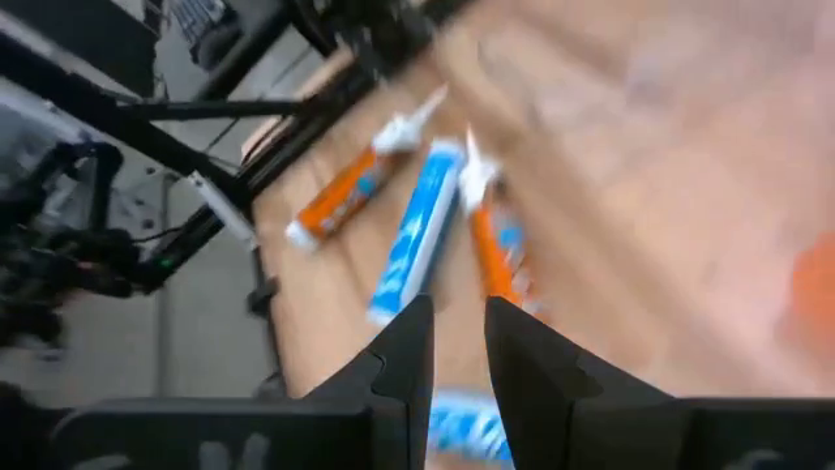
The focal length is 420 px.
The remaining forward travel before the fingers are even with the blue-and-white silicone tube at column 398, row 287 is 29 cm.
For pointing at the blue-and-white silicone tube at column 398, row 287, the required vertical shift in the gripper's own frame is down.
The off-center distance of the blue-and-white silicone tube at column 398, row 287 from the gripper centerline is 3 cm left.
